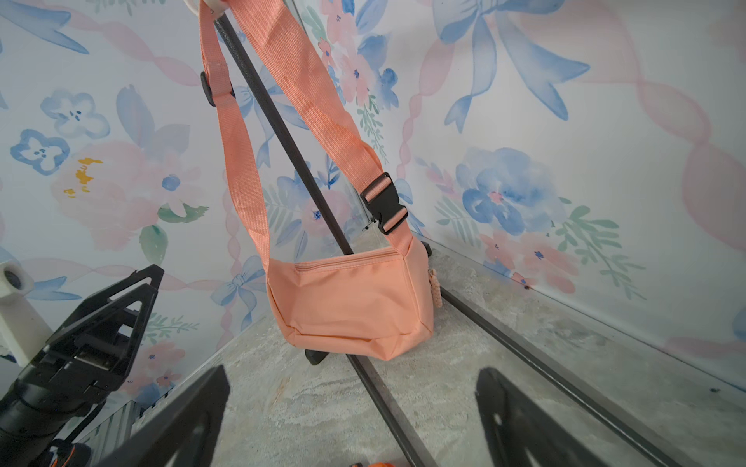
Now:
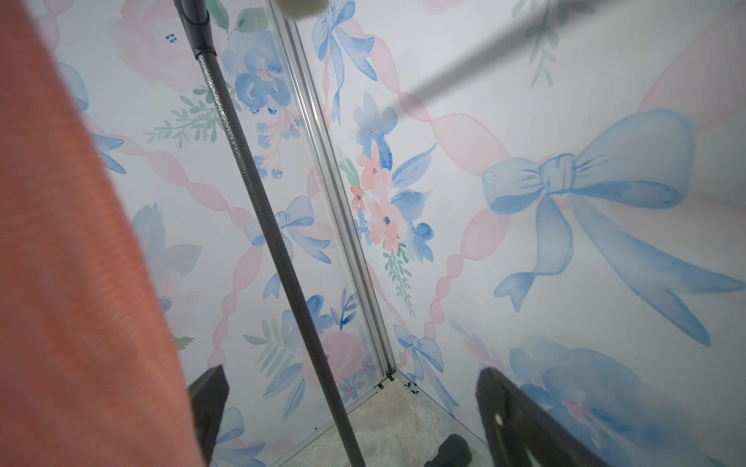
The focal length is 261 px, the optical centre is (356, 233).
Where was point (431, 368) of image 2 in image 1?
[403, 203]
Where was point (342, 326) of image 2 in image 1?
[329, 186]
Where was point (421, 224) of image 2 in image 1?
[386, 71]
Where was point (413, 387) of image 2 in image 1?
hidden
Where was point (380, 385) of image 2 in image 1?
[366, 227]
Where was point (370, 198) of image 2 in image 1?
[338, 51]
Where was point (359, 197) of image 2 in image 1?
[328, 54]
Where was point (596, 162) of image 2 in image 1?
out of view
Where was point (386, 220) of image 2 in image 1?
[355, 73]
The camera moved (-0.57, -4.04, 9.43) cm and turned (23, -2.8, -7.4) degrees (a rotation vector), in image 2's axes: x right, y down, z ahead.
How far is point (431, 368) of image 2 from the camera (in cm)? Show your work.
Match in image 1: (403, 203)
Lens distortion: small, but non-square pixels can throw off triangulation
Depth by eye ≈ 48.9 cm
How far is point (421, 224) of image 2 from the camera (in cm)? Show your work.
Match in image 1: (386, 71)
Lens distortion: small, but non-square pixels can throw off triangulation
Depth by eye ≈ 38.8 cm
